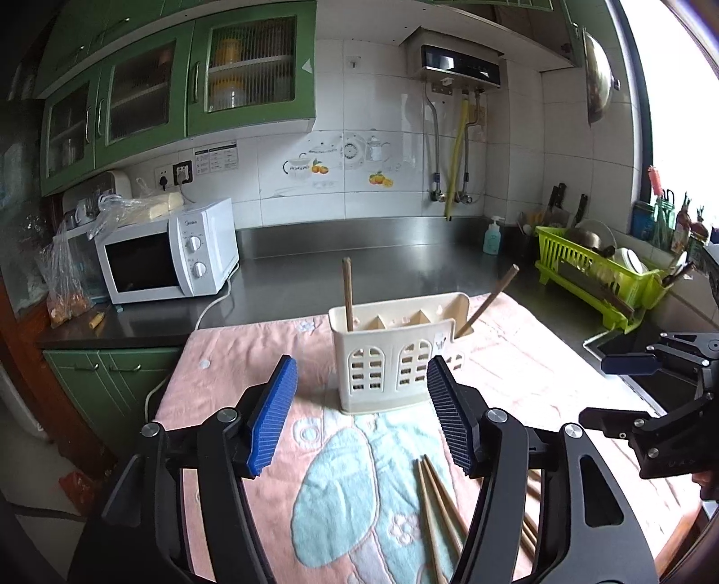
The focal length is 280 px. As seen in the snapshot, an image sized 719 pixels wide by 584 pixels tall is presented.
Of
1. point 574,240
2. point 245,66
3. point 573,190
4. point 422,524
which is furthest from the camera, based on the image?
point 573,190

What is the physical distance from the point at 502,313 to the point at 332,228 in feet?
2.363

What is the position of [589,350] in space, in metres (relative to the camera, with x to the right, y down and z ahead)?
(0.532, 0.140, 0.475)

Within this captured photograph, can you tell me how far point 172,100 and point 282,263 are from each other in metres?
0.696

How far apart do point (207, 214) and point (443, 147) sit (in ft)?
3.099

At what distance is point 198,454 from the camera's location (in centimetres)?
5.5

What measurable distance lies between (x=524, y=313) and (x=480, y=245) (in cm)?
67.3

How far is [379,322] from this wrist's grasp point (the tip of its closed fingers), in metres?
0.240

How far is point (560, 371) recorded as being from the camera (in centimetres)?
40.4

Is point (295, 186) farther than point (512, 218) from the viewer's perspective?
No

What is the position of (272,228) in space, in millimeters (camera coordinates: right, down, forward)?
(-352, -242, 1025)

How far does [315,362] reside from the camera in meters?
0.471

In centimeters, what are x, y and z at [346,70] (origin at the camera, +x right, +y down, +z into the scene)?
(-6.2, -85.0, 82.3)

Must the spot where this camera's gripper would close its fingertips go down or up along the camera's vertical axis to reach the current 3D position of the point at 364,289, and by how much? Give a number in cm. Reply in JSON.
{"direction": "up", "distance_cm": 3.7}

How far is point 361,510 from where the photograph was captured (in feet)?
0.771

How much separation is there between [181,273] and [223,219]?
23.3 cm

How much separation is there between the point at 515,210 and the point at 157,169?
1.518m

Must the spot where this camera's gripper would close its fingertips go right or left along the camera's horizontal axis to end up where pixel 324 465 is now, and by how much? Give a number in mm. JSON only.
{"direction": "left", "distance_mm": 46}

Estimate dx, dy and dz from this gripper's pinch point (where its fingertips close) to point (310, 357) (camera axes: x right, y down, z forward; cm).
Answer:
(-9.4, 8.6, 35.4)

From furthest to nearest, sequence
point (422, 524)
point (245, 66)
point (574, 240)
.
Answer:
1. point (574, 240)
2. point (245, 66)
3. point (422, 524)

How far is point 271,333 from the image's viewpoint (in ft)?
1.813

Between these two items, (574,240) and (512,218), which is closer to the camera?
(574,240)

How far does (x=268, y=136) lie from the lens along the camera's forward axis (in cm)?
88.2

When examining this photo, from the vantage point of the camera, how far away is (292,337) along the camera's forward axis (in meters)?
0.542

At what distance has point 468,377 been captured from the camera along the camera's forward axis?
42.6 cm

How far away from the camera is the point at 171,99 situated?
0.491m

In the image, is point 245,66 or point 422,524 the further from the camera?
point 245,66
